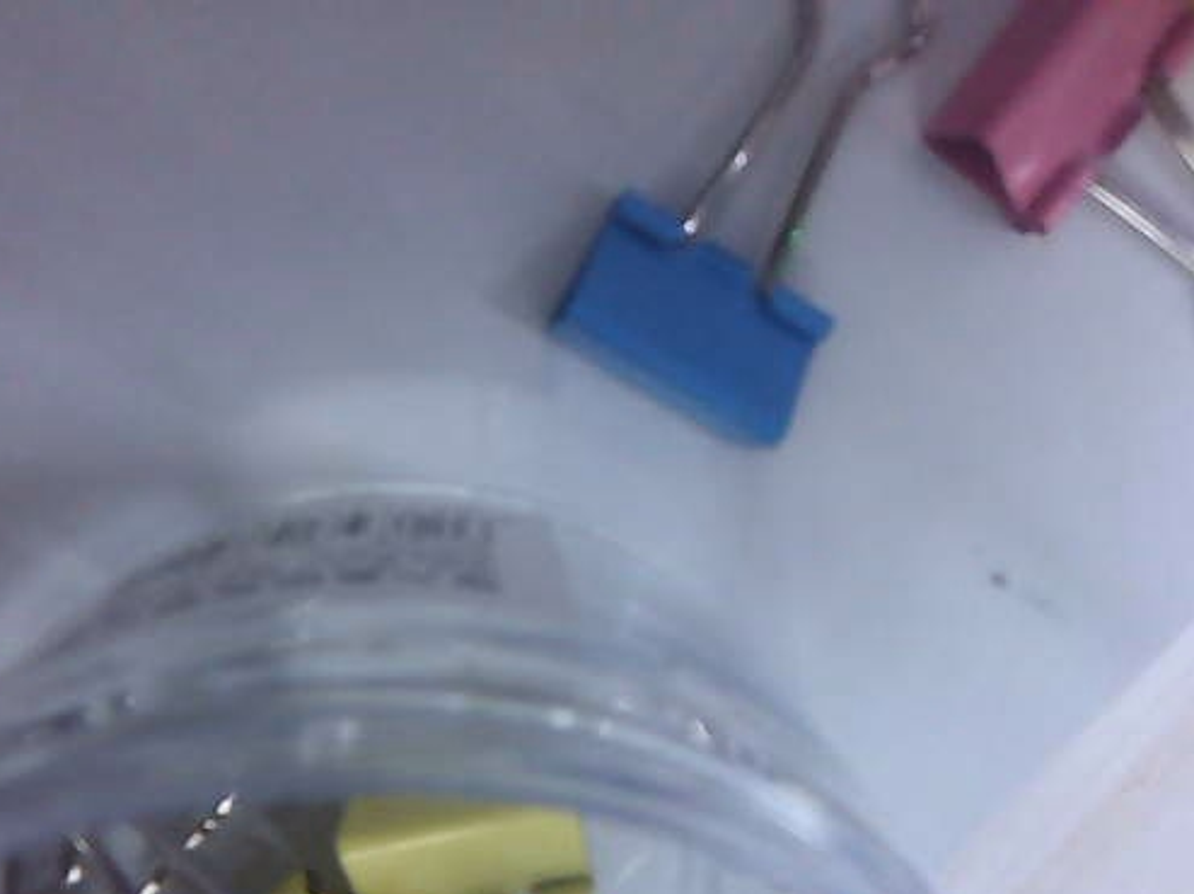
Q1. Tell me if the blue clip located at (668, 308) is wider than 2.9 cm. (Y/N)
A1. N.

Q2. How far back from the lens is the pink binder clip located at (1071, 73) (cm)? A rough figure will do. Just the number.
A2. 11

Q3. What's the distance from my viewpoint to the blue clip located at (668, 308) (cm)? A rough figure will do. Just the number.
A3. 11

